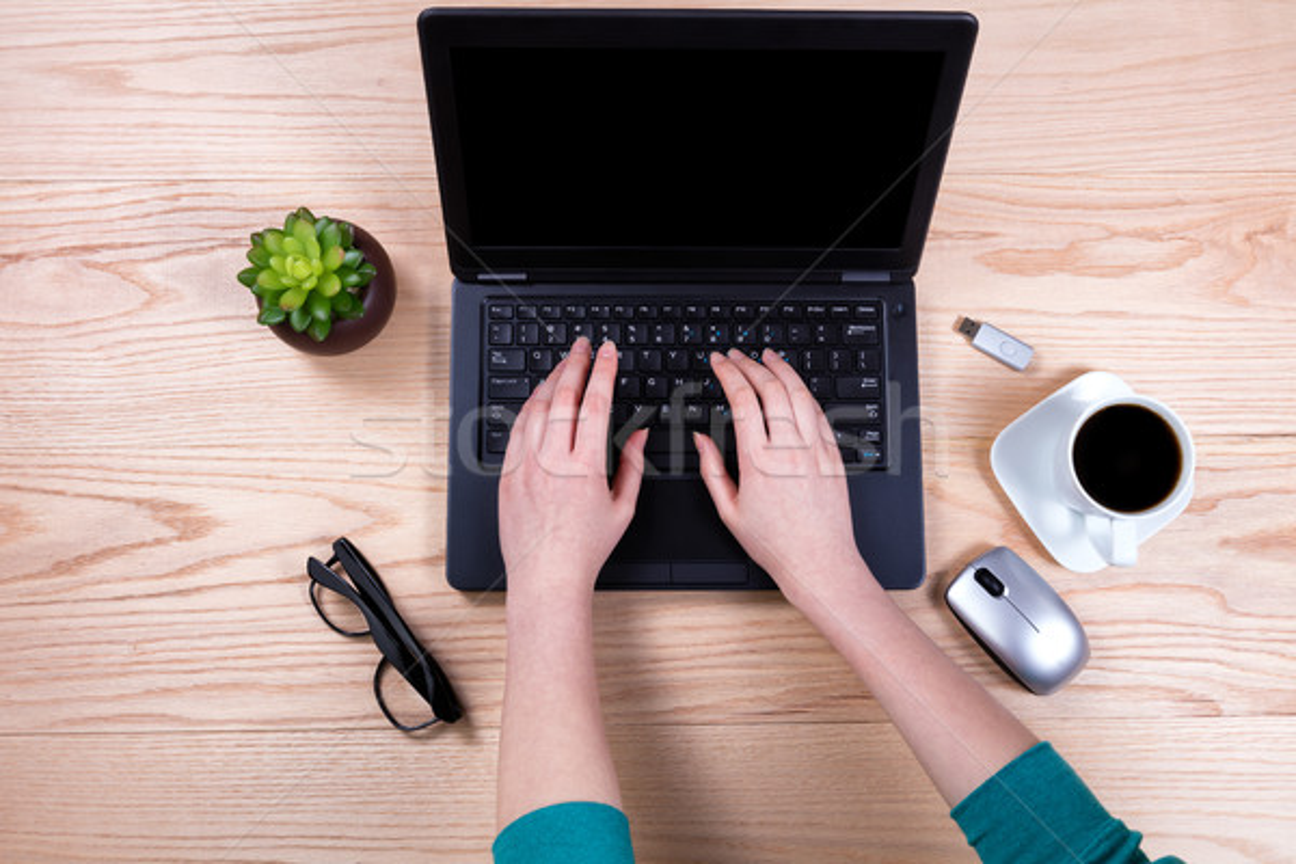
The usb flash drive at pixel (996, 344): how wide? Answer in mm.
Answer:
18 millimeters
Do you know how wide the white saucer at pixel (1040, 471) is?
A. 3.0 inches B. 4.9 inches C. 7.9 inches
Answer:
B. 4.9 inches
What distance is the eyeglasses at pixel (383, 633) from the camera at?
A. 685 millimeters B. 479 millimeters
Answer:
A. 685 millimeters
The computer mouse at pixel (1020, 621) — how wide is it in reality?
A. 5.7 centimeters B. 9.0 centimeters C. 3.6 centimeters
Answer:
A. 5.7 centimeters
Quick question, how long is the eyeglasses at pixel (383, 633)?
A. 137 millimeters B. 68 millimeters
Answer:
A. 137 millimeters
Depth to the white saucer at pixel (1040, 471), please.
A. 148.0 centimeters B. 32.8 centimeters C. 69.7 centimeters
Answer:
C. 69.7 centimeters
